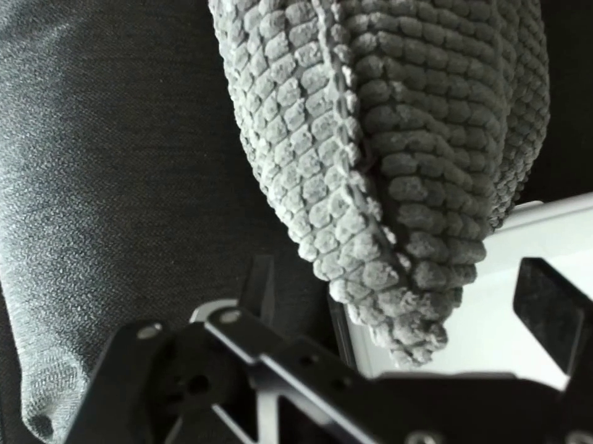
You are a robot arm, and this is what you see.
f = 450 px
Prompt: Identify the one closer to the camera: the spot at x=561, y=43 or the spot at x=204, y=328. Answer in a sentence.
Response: Pretty sure it's the spot at x=204, y=328.

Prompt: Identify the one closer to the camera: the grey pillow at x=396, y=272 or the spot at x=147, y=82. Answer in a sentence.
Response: Pretty sure it's the grey pillow at x=396, y=272.

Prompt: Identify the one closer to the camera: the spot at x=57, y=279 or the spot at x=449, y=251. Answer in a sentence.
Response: Pretty sure it's the spot at x=449, y=251.

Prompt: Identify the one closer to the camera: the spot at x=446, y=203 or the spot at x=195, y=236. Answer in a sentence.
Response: Pretty sure it's the spot at x=446, y=203.

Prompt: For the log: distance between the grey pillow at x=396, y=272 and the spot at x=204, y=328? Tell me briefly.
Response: Best guess: 0.073 m.

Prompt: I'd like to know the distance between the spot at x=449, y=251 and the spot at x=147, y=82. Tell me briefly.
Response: Straight line: 0.266 m.

